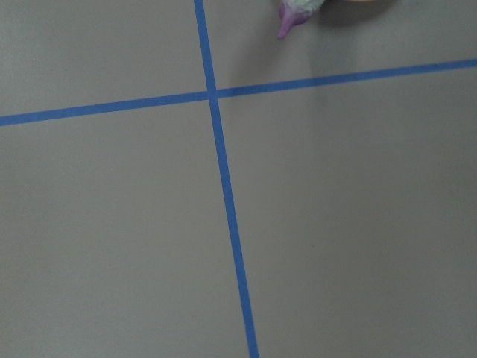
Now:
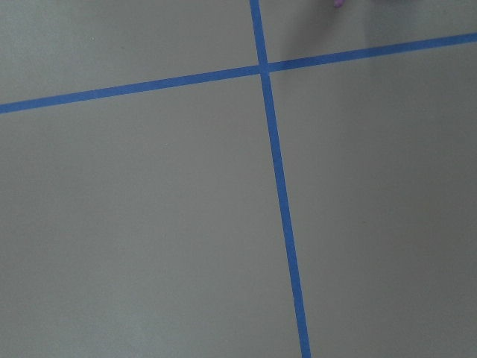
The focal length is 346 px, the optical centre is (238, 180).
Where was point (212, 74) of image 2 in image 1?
[159, 98]
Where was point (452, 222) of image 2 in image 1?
[396, 246]
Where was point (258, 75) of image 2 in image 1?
[207, 101]
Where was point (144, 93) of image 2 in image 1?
[88, 116]
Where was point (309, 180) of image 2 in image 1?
[258, 206]
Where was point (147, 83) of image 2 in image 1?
[92, 106]
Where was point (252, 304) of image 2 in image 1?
[200, 336]
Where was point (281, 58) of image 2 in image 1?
[229, 85]
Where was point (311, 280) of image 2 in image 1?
[261, 308]
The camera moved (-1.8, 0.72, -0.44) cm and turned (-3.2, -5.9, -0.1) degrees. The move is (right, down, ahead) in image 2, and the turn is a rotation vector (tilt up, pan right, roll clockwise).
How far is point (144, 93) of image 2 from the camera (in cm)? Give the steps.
Match in image 1: (88, 116)
Lens distortion: small
With the camera's turn undone = (88, 116) rotated by (3.2, 5.9, 0.1) degrees = (127, 98)
Shift in x = 127 - 144 = -17 px
Pixels from centre = 127 - 238 = -111 px
Depth = (focal length × move right - pixels from centre × move ahead) / shift = (346 × (-1.8) - (-111) × (-0.44)) / (-17) = (-622.8 - 48.84) / (-17) = -671.64 / (-17) = 39.5 cm
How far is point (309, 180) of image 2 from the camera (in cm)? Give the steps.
Match in image 1: (258, 206)
Lens distortion: small
With the camera's turn undone = (258, 206) rotated by (3.2, 5.9, 0.1) degrees = (294, 187)
Shift in x = 294 - 309 = -15 px
Pixels from centre = 294 - 238 = 56 px
Depth = (focal length × move right - pixels from centre × move ahead) / shift = (346 × (-1.8) - 56 × (-0.44)) / (-15) = (-622.8 - (-24.64)) / (-15) = -598.16 / (-15) = 39.9 cm
